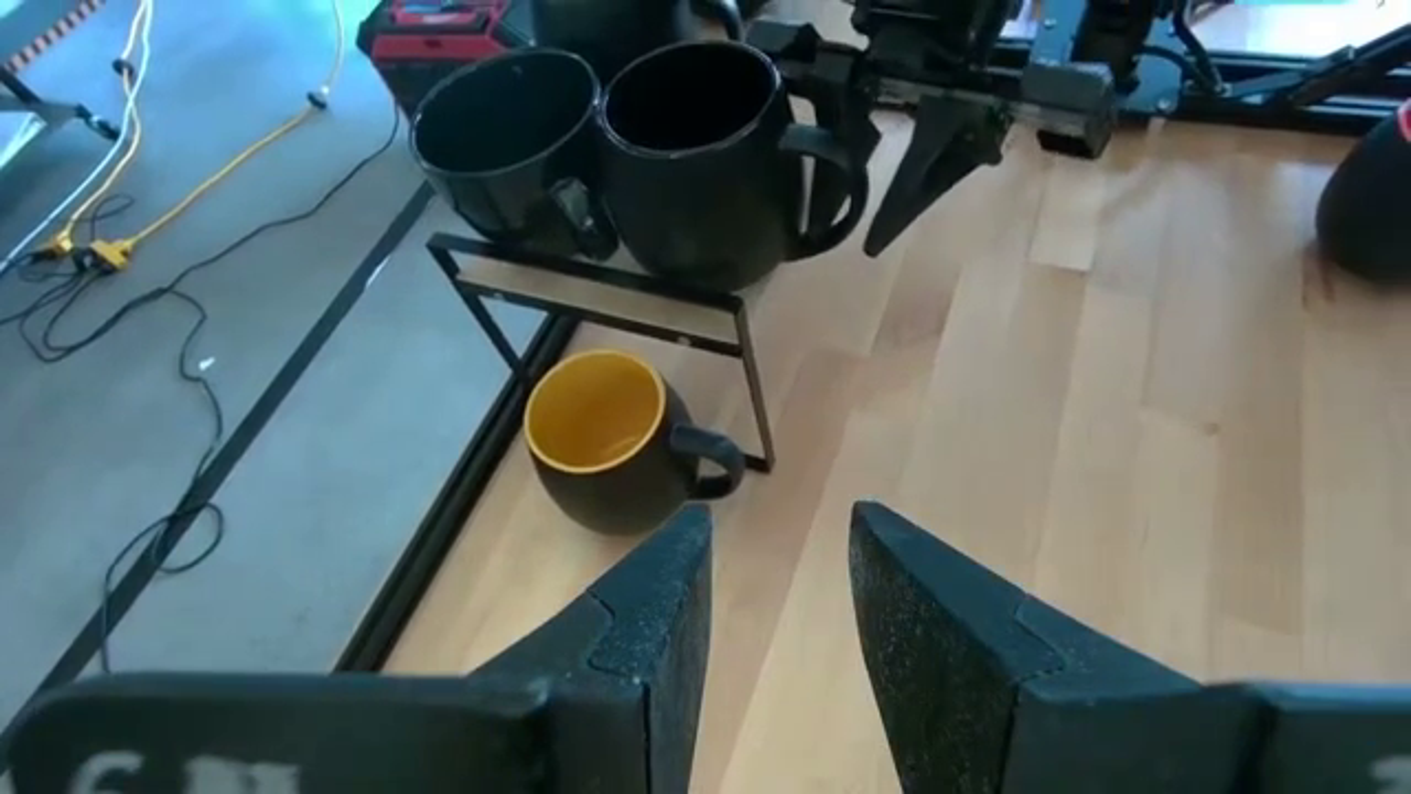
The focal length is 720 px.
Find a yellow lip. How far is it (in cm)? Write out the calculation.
Location: (596, 409)
Edge pixels: (525, 412), (664, 412)
Size in the image = 664 - 525 = 139 px
Actual size ≈ 8.4 cm
Distance = focal length × actual size / size in the image = 720 × 8.4 / 139 = 43.5 cm
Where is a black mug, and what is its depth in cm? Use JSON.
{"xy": [501, 124], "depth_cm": 41.9}
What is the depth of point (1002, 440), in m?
0.488
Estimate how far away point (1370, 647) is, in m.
0.388
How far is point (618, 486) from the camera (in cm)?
41.5
